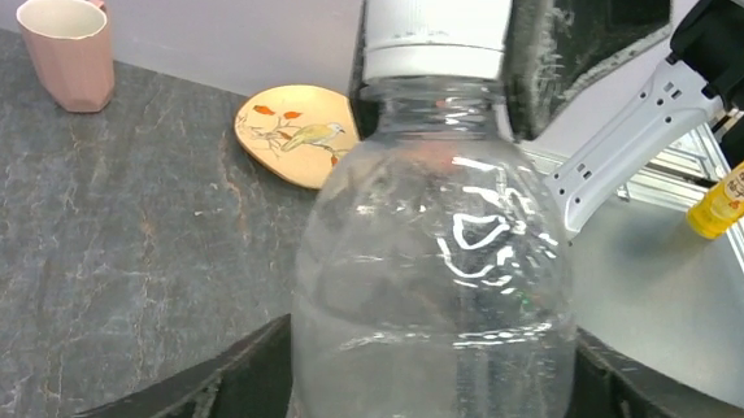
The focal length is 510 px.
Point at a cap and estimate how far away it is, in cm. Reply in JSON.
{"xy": [436, 16], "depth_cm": 9.0}
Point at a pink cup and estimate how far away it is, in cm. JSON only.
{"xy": [65, 29], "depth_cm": 57.6}
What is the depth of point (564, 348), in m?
0.100
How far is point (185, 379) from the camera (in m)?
0.095
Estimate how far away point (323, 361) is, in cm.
9.5
